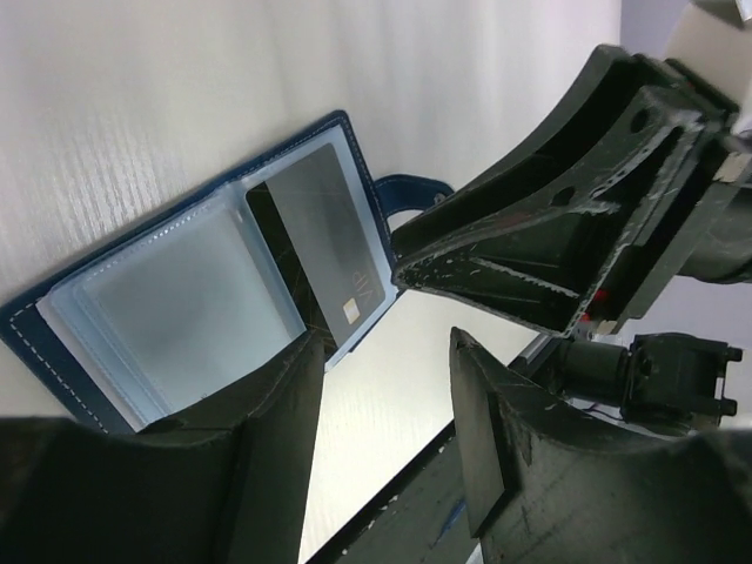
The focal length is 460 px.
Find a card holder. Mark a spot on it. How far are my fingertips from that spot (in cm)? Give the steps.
Where the fingertips would meet: pixel (385, 341), depth ≈ 14.9 cm
Card holder: pixel (275, 252), depth ≈ 18.5 cm
Ahead = object depth − fingertip depth = 18.5 − 14.9 = 3.6 cm
Right of the fingertips ≈ -4.4 cm
Down from the fingertips ≈ -3.1 cm
Straight-line distance = √(ahead² + right² + down²) = √(3.6² + (-4.4)² + (-3.1)²) = 6.5 cm
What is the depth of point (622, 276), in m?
0.182
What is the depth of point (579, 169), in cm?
16.2
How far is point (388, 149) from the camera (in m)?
0.244
